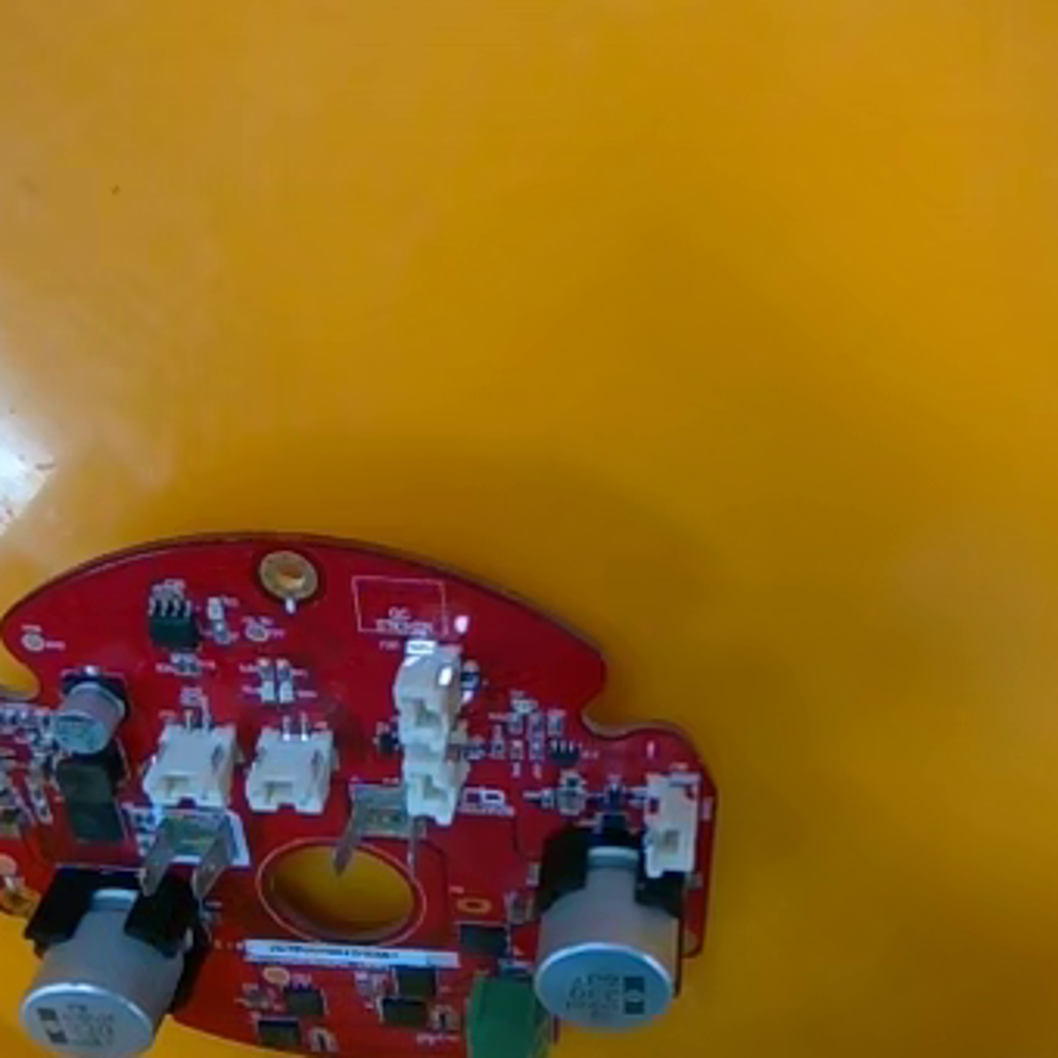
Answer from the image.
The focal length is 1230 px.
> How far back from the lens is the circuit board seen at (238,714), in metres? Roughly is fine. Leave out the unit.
0.14
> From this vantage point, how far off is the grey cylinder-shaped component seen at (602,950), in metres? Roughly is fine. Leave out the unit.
0.13
